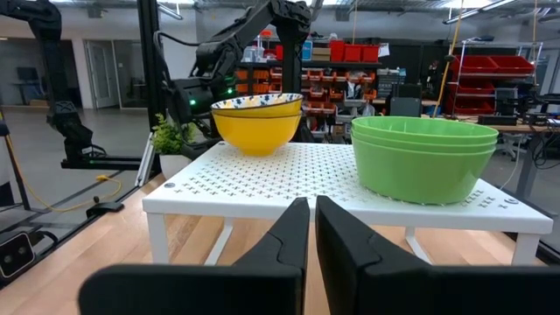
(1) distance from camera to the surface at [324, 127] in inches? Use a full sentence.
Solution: From the look of it, the surface at [324, 127] is 103.1 in from the camera.
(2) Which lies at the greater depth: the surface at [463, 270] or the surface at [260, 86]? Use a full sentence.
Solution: Out of the surface at [463, 270] and the surface at [260, 86], the one further from the camera is the surface at [260, 86].
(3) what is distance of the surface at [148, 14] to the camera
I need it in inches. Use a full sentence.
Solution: The surface at [148, 14] has a depth from the camera of 27.3 in.
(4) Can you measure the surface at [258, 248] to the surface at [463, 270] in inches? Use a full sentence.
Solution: distance from the surface at [258, 248] to the surface at [463, 270] is roughly 1.6 in
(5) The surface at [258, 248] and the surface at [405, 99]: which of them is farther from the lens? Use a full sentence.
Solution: Of the surface at [258, 248] and the surface at [405, 99], the one farther from the camera is the surface at [405, 99].
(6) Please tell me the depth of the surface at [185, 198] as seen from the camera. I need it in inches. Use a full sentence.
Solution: The photo places the surface at [185, 198] at a depth of 9.4 in.
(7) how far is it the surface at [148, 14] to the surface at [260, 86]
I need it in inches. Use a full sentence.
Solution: The actual distance between the surface at [148, 14] and the surface at [260, 86] is close to 80.9 in.
